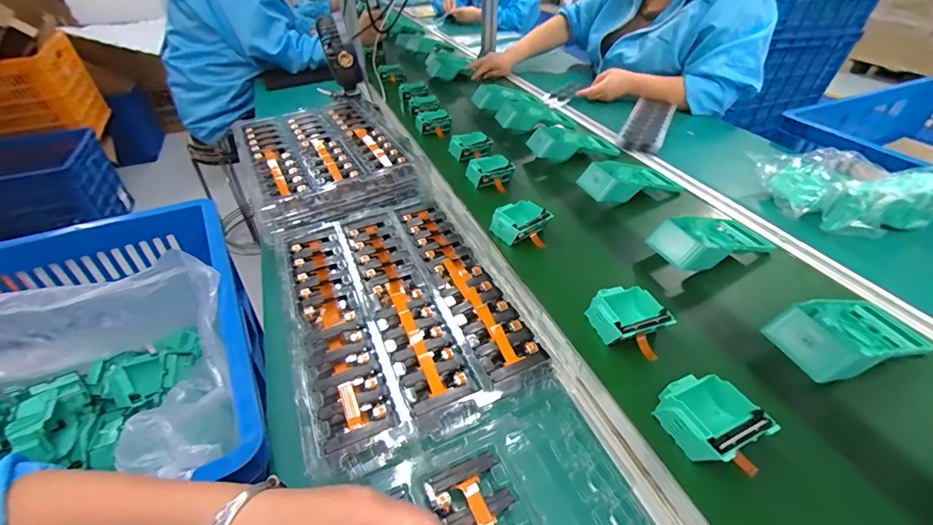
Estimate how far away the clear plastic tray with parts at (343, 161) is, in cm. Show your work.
Edges: (250, 202), (414, 154)
Real size ~ 30.2 cm
Size in the image = sqrt((414 - 250)**2 + (202 - 154)**2) = 171 px
Focal length ~ 410 px
Distance from the camera = focal length * real size / size in the image = 410 * 30.2 / 171 = 72.4 cm
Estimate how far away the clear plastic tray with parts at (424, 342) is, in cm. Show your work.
Edges: (267, 381), (492, 280)
Real size ~ 30.8 cm
Size in the image = sqrt((492 - 267)**2 + (381 - 280)**2) = 247 px
Distance from the camera = focal length * real size / size in the image = 410 * 30.8 / 247 = 51.1 cm
